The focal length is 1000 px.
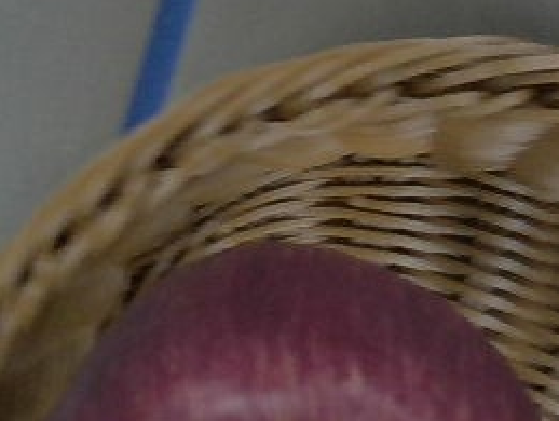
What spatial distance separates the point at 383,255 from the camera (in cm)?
28.4

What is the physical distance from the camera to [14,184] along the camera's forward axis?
0.939 ft

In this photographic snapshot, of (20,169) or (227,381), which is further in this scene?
(20,169)

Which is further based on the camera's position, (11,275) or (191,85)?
(191,85)

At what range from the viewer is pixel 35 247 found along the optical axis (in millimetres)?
216

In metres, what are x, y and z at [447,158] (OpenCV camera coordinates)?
(0.045, -0.014, 0.272)

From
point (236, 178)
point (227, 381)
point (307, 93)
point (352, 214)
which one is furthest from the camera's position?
point (352, 214)

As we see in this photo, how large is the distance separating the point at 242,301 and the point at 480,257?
160mm

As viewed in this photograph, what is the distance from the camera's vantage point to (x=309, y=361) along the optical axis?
0.429ft

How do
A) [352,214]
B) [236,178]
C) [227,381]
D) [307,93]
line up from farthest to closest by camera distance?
[352,214]
[236,178]
[307,93]
[227,381]

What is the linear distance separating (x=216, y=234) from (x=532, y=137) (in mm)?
88

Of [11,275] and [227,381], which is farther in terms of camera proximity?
[11,275]

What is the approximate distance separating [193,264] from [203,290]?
1.4 cm

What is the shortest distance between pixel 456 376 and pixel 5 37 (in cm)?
18.6

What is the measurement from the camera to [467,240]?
0.290 meters

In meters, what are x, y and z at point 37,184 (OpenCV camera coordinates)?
(-0.070, -0.007, 0.287)

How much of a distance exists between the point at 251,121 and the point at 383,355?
0.299ft

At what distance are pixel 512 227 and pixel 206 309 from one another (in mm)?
165

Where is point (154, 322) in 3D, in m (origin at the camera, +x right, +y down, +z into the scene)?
(-0.018, 0.016, 0.142)

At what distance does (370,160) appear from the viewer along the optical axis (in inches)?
10.95

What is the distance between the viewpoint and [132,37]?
27.9 cm

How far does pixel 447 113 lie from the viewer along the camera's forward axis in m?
0.223

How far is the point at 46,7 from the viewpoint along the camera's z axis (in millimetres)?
274
